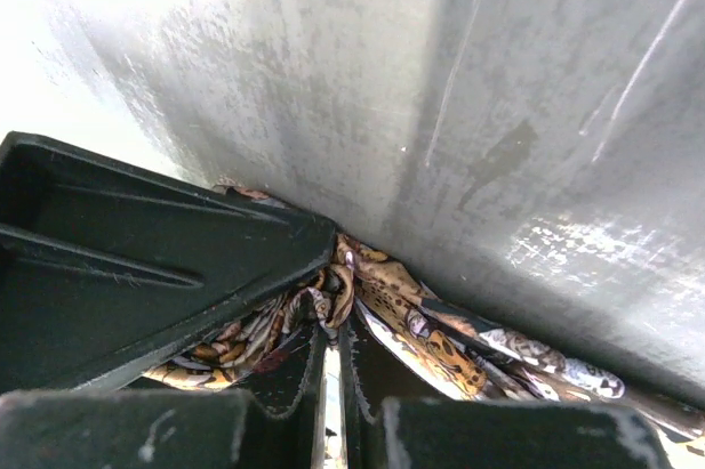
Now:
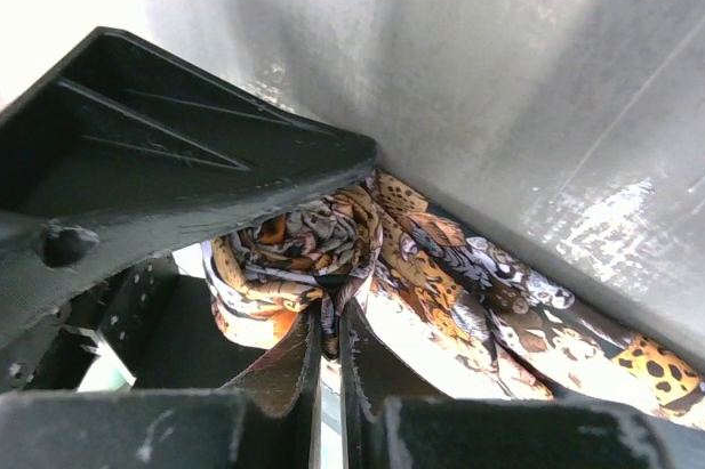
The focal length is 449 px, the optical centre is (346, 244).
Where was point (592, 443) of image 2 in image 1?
on the gripper
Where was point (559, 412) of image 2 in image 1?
on the gripper
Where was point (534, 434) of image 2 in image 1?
on the gripper
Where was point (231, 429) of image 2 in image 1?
on the gripper
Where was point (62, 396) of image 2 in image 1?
on the gripper
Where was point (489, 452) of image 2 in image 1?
on the gripper
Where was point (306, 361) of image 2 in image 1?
on the gripper
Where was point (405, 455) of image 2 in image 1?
on the gripper
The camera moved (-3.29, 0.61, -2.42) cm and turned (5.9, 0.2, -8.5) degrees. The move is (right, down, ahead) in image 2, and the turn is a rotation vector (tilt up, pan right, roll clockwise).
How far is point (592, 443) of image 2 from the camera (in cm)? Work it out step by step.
In image 1: it moves with the camera, so can't triangulate
Depth ≈ 3.2 cm
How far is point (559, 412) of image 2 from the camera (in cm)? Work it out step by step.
In image 1: it moves with the camera, so can't triangulate
Depth ≈ 3.4 cm
